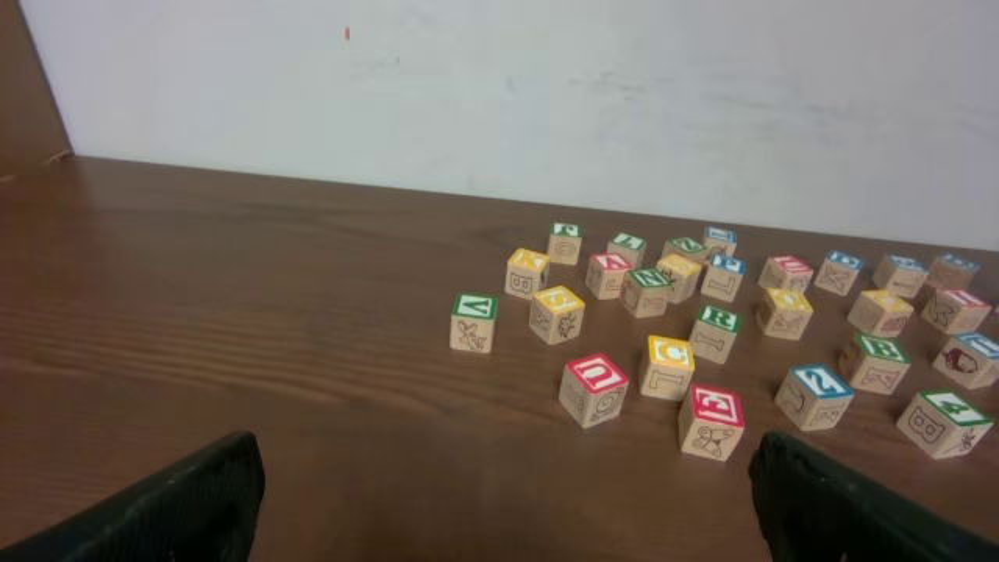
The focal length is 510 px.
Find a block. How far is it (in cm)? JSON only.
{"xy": [942, 422], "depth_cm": 31.4}
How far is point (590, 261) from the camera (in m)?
0.45
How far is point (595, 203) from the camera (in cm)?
61.5
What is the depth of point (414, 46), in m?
0.53
